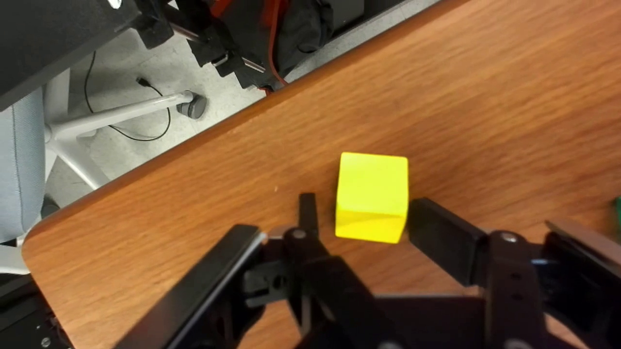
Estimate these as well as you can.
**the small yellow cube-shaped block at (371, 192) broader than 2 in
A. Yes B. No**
B. No

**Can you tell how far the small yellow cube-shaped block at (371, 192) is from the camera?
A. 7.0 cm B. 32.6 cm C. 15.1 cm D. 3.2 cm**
C. 15.1 cm

